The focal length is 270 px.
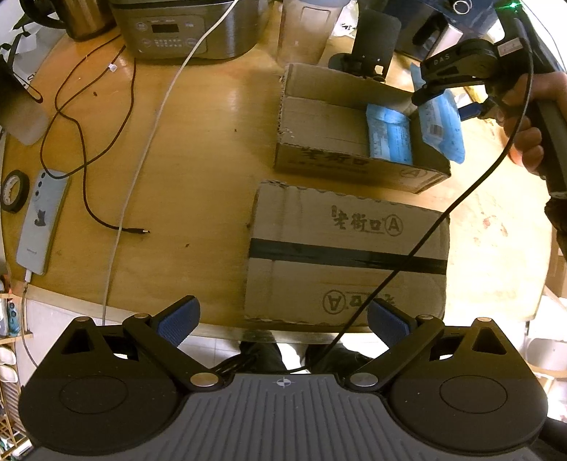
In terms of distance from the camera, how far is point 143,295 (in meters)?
0.286

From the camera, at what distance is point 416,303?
247 mm

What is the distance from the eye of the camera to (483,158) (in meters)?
0.408

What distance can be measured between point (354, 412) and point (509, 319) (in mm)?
531

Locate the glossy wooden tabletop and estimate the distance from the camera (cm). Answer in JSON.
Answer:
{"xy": [220, 112], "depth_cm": 34.3}

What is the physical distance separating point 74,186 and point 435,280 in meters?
0.472

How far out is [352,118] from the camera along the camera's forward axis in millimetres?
363

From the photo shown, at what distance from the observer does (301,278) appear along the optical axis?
234 mm

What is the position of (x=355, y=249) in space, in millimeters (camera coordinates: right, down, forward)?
(68, 18, 246)

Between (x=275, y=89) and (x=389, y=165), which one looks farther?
(x=275, y=89)

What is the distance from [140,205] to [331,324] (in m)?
0.262

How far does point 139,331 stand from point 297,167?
10.70 inches

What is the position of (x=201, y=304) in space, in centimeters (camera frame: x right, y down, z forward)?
(-9.5, 8.5, 29.4)

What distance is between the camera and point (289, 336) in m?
0.301

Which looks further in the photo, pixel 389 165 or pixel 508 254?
pixel 508 254

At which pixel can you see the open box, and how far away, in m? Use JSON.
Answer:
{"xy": [358, 137], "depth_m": 0.359}

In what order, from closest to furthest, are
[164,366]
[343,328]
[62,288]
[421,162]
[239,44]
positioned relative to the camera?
[164,366] < [343,328] < [62,288] < [239,44] < [421,162]

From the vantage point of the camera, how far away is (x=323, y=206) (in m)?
0.250

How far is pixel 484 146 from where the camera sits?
16.38 inches
